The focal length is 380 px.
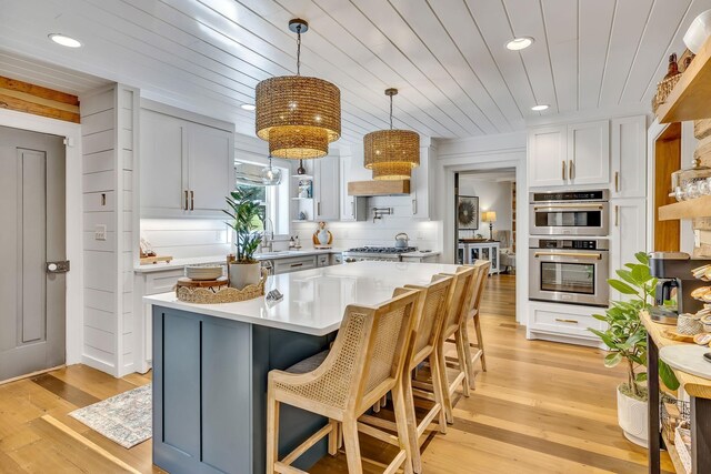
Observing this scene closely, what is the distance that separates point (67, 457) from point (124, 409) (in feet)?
1.75

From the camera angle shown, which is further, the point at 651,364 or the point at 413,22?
the point at 413,22

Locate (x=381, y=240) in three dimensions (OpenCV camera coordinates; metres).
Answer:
(0.39, 0.05, 5.74)

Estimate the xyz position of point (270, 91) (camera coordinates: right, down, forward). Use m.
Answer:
(-0.45, -0.76, 2.01)

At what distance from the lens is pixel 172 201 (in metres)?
3.71

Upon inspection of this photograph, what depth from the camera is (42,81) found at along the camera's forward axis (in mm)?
3137

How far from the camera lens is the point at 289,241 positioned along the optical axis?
5.77m

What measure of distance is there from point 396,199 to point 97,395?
13.4ft

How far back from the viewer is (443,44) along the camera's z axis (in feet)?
8.09

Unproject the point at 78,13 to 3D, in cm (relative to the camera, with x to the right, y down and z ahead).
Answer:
(-152, -122, 210)

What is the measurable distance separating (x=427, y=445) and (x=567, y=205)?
118 inches

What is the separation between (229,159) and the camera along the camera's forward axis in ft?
14.1

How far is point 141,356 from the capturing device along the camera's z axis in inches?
130

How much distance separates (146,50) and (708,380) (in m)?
3.17

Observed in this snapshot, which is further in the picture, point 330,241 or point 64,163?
point 330,241

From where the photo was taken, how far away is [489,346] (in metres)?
4.02

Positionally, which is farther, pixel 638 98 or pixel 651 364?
pixel 638 98

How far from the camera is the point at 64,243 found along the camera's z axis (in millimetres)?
3465

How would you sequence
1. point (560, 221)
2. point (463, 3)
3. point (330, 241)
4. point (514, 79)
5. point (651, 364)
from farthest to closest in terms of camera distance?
point (330, 241) → point (560, 221) → point (514, 79) → point (463, 3) → point (651, 364)

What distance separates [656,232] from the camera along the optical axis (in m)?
3.06

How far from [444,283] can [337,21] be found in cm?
160

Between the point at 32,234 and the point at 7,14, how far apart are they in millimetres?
1858

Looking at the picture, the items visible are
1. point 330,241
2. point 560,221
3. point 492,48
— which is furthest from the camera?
point 330,241
